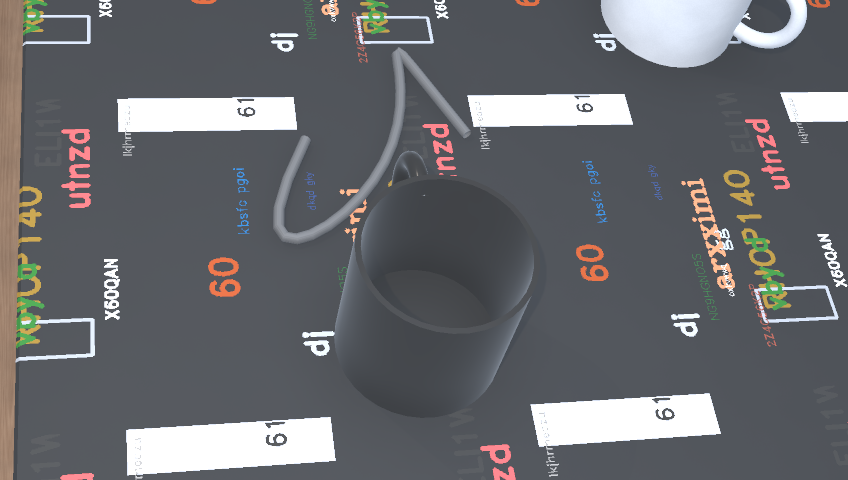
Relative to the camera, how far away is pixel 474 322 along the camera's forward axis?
720 millimetres

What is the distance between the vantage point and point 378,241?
2.255ft

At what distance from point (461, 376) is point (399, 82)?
224mm

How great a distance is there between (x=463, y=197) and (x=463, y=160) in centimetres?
11.7

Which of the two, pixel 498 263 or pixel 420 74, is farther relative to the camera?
pixel 420 74

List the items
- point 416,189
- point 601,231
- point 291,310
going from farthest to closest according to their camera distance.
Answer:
point 601,231
point 291,310
point 416,189

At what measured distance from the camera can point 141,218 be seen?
2.380ft

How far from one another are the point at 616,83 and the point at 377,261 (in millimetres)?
228

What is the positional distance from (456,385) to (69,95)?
292mm

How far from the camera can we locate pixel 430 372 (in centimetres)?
64.5

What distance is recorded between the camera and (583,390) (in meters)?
0.712

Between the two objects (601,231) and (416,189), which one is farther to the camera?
(601,231)

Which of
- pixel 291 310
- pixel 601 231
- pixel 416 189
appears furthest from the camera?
pixel 601 231

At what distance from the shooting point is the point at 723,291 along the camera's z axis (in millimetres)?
764

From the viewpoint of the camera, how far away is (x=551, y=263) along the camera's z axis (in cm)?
75.4

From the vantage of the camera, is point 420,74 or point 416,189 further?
point 420,74

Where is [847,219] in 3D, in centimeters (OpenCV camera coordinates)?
(26.2, -1.3, 80.9)

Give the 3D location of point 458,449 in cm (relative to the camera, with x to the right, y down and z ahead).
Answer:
(1.8, 10.9, 68.1)

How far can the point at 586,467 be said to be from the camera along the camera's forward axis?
0.688 meters

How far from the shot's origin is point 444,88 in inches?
31.99

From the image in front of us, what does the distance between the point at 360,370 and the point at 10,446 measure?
3.357 ft

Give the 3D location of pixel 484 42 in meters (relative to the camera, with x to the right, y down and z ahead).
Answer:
(0.039, -0.127, 0.839)

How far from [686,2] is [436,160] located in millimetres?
185
